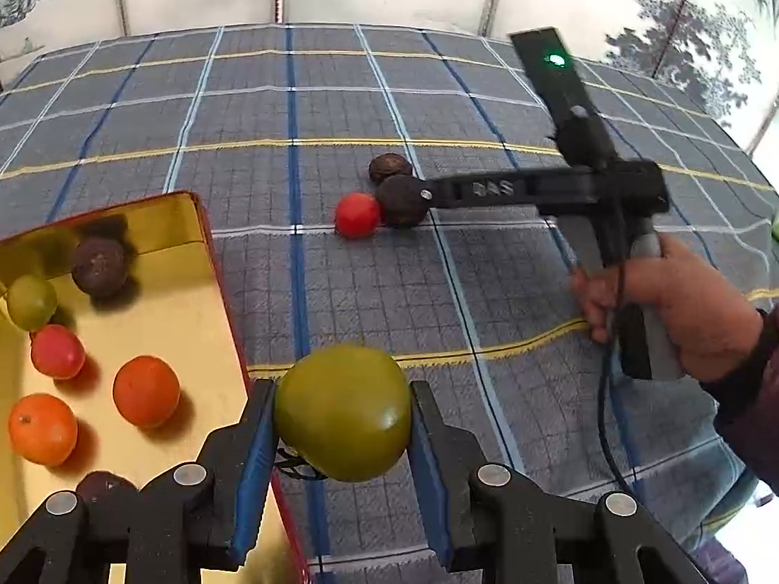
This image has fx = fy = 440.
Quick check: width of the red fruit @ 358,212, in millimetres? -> 31 millimetres.
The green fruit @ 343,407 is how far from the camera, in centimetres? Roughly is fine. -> 10 centimetres.
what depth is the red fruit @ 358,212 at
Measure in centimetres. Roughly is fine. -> 29 centimetres.
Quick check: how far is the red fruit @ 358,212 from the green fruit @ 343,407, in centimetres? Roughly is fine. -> 20 centimetres.
